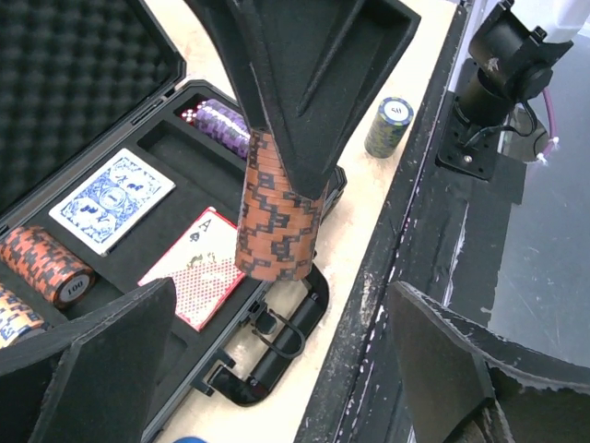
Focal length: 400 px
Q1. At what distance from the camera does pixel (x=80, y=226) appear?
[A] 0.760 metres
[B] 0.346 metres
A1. B

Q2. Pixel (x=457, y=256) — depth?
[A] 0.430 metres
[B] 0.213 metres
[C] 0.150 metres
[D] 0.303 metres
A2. A

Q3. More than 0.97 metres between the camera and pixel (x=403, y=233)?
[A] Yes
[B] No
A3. B

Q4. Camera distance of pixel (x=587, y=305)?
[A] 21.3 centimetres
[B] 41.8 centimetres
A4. B

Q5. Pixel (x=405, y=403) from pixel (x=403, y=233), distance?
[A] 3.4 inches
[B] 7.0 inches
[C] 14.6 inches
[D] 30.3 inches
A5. B

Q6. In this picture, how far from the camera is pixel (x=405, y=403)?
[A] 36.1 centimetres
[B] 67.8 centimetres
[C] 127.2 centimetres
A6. A

